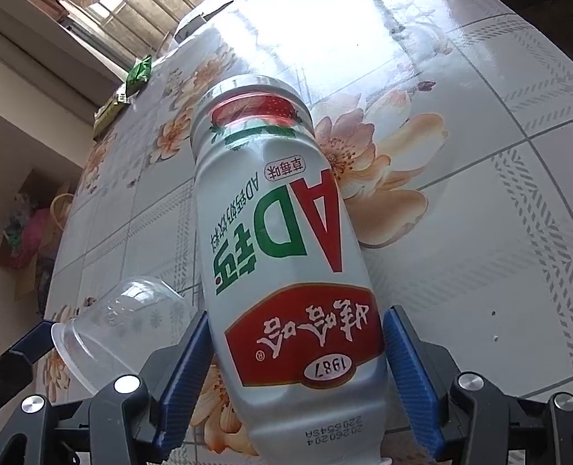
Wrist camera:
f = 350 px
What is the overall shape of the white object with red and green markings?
Roughly cylindrical
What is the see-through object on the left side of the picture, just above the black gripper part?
It is a clear, cup-like container lying on its side.
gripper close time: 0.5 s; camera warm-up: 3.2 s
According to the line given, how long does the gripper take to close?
The gripper takes 0.5 s to close.
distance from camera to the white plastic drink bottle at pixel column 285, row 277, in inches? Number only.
3.9
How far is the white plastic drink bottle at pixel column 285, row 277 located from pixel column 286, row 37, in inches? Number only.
10.5
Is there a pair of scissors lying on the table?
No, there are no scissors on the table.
